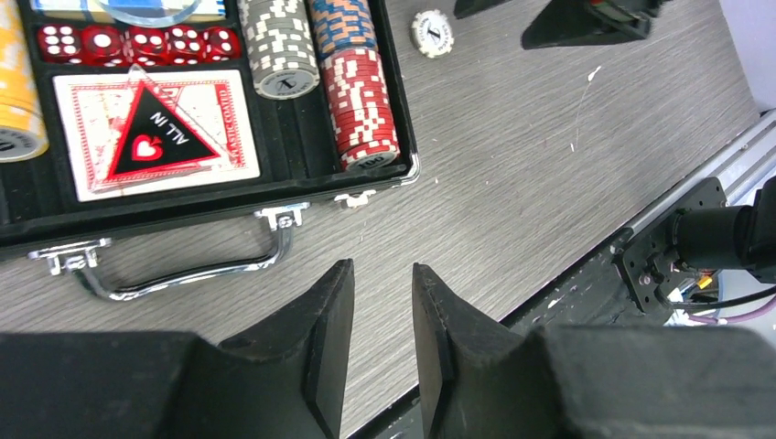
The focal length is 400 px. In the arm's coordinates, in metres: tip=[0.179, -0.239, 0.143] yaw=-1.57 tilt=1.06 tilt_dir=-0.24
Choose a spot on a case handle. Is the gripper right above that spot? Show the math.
Case handle: at (71, 258)
Going straight down, the gripper lands at: (303, 271)
Error right in the picture ≈ -0.121 m
Error up in the picture ≈ 0.005 m
Picture right, in the arm's axes = (cos(yaw), sin(yaw)) = (cos(-1.57), sin(-1.57)) = (0.001, -1.000)
Picture up, in the arm's axes = (-sin(yaw), cos(yaw)) = (1.000, 0.001)
Move = error right × picture right + error up × picture up = -0.121 × (0.001, -1.000) + 0.005 × (1.000, 0.001) = (0.005, 0.121) m
Target = tip + move = (0.179, -0.239) + (0.005, 0.121) = (0.184, -0.118) m
Distance to move = √(0.005² + 0.121²) = 0.121 m
Lined up (within 0.02 m)? 0.121 ≥ 0.02, so no
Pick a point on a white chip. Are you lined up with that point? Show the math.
White chip: at (432, 32)
Going straight down, the gripper lands at: (303, 271)
Error right in the picture ≈ 0.095 m
Error up in the picture ≈ 0.194 m
Picture right, in the arm's axes = (cos(yaw), sin(yaw)) = (cos(-1.57), sin(-1.57)) = (0.001, -1.000)
Picture up, in the arm's axes = (-sin(yaw), cos(yaw)) = (1.000, 0.001)
Move = error right × picture right + error up × picture up = 0.095 × (0.001, -1.000) + 0.194 × (1.000, 0.001) = (0.194, -0.095) m
Target = tip + move = (0.179, -0.239) + (0.194, -0.095) = (0.373, -0.334) m
Distance to move = √(0.194² + (-0.095)²) = 0.216 m
Lined up (within 0.02 m)? 0.216 ≥ 0.02, so no
